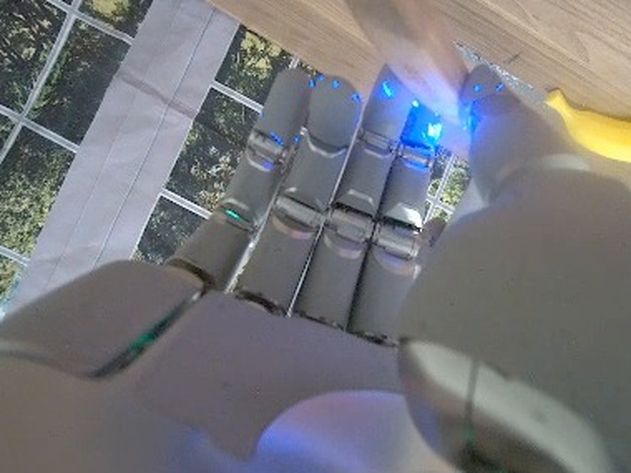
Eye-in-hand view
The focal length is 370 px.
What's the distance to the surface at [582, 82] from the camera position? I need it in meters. 0.338 m
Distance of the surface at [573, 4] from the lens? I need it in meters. 0.275 m
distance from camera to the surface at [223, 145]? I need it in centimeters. 66.4 cm
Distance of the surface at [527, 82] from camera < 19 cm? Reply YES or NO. NO
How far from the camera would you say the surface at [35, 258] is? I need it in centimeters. 67.3 cm
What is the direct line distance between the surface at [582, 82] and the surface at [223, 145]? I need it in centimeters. 52.9 cm
